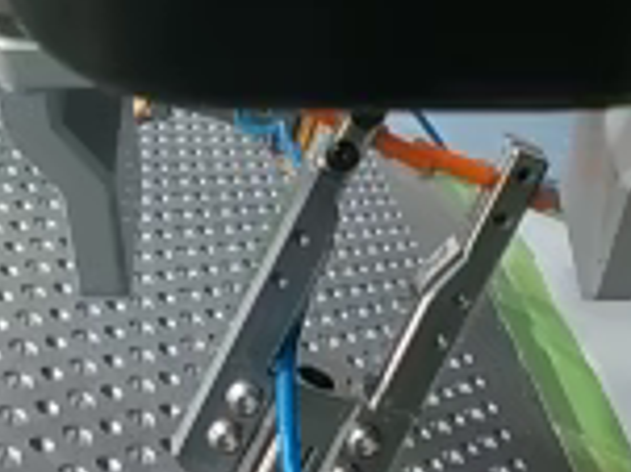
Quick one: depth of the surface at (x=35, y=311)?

approx. 16.9 inches

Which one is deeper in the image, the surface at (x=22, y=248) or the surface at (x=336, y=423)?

the surface at (x=22, y=248)

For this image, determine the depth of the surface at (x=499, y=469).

approx. 18.7 inches

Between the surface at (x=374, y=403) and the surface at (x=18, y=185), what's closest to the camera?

the surface at (x=374, y=403)

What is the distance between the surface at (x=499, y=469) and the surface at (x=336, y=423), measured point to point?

approx. 11.8 inches

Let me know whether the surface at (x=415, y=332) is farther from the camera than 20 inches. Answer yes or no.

no

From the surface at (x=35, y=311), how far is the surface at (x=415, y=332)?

approx. 10.6 inches

